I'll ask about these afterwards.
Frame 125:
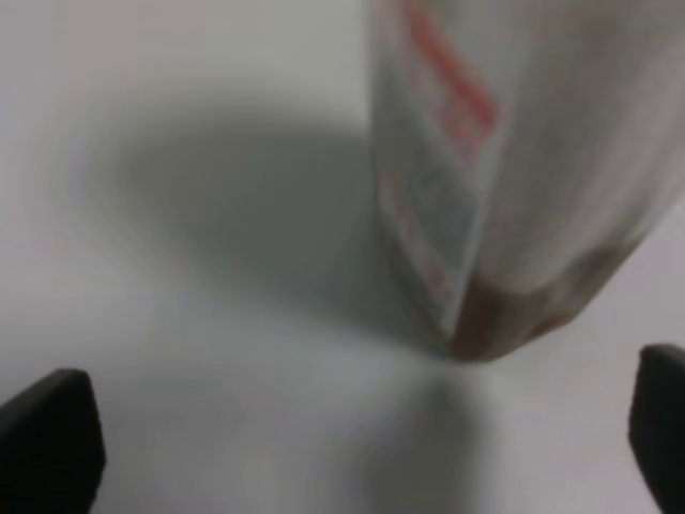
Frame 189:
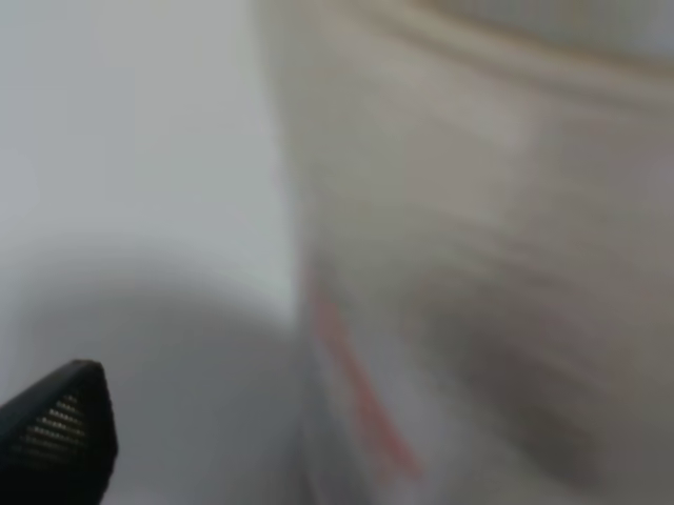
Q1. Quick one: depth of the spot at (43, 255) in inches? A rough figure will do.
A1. 6 inches

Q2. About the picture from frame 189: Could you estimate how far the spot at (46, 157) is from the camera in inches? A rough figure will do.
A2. 7 inches

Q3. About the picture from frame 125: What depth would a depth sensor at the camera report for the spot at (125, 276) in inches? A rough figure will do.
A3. 6 inches

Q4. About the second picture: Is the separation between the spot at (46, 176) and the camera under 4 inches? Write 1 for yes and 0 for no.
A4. 0

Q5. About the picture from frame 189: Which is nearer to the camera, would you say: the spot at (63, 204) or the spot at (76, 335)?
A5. the spot at (76, 335)

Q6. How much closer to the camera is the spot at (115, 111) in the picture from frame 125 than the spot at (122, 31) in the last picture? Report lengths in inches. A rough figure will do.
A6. 2 inches

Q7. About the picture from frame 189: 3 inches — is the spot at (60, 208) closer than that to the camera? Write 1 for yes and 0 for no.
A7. 0

